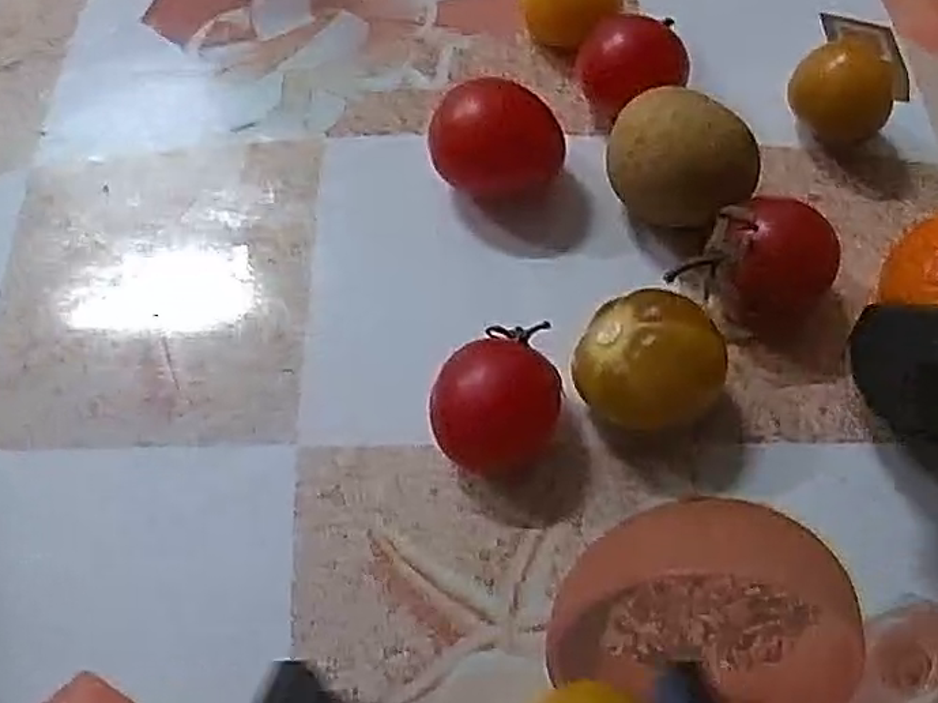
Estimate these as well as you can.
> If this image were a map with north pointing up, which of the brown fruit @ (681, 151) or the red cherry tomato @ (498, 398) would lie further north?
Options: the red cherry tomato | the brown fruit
the brown fruit
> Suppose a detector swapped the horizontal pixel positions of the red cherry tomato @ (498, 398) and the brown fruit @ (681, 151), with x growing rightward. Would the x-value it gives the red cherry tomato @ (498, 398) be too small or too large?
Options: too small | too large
too large
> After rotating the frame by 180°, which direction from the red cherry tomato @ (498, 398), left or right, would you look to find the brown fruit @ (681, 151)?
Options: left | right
left
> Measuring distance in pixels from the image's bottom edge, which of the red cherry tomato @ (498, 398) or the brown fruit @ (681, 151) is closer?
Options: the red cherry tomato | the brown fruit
the red cherry tomato
